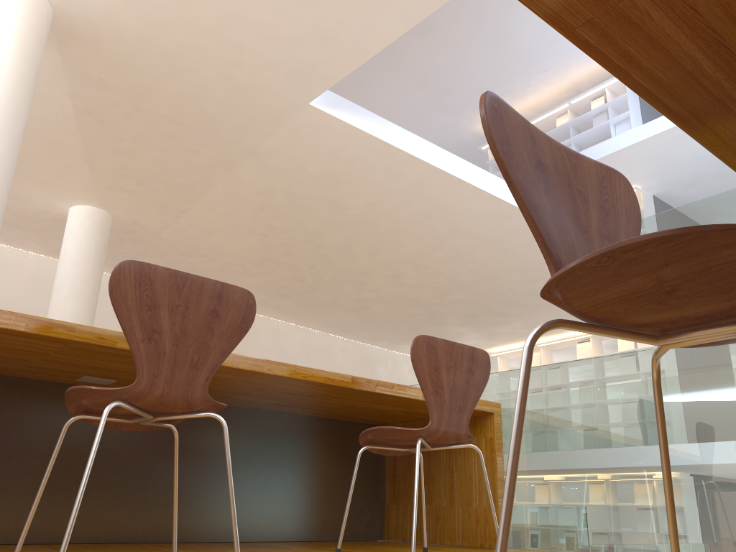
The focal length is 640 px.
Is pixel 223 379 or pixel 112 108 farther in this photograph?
pixel 112 108

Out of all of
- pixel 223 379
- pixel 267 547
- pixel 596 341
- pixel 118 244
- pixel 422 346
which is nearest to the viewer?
pixel 422 346

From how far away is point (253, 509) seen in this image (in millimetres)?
2750

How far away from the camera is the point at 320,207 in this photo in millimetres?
6538

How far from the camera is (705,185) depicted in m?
9.39

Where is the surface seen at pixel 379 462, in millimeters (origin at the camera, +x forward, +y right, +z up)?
(3256, 57, -953)

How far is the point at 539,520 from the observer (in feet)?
8.74

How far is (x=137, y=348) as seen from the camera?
4.93 feet

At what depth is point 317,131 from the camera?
17.6 ft

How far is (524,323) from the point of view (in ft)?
30.4

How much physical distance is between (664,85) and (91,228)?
21.7ft

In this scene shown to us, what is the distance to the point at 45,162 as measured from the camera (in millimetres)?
5780

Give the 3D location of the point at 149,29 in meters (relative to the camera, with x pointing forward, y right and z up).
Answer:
(4.26, -1.46, 1.65)

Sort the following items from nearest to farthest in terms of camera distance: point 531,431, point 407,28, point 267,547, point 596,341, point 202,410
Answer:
point 202,410, point 267,547, point 531,431, point 407,28, point 596,341

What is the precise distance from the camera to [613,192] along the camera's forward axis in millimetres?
1026

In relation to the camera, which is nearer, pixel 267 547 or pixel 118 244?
pixel 267 547

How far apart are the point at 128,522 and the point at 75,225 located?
4.76 metres

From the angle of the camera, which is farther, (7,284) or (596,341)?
(596,341)

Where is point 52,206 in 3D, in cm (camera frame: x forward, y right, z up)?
(658, -326, 72)

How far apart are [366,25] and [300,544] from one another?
3.26 meters

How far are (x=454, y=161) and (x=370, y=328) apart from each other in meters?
4.63

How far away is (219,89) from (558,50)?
705cm

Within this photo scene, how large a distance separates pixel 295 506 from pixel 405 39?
829 centimetres
